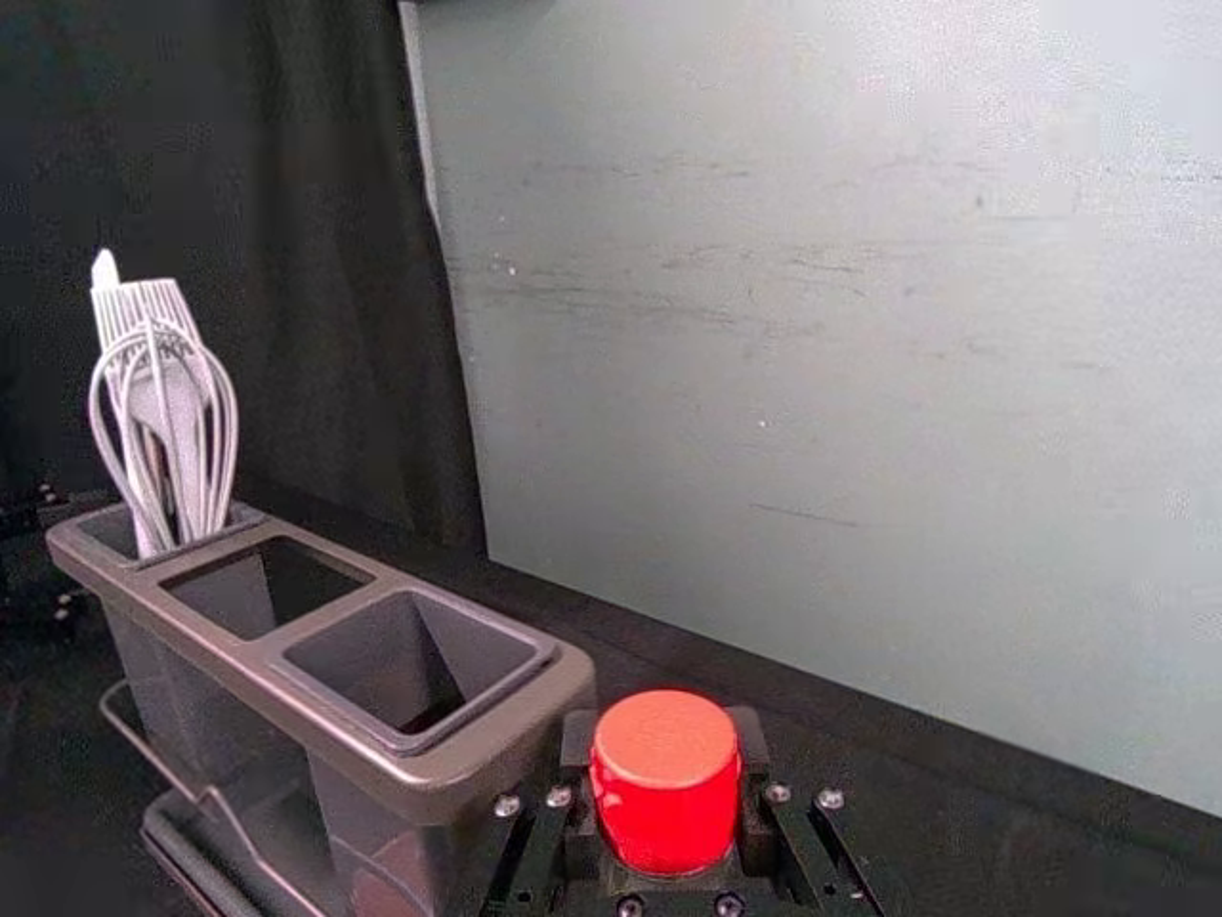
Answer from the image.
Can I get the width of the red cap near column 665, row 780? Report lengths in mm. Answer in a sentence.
The breadth of the red cap near column 665, row 780 is about 26 millimeters.

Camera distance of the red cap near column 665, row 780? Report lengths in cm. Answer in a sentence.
The estimated depth of the red cap near column 665, row 780 from the camera is 12.5 centimeters.

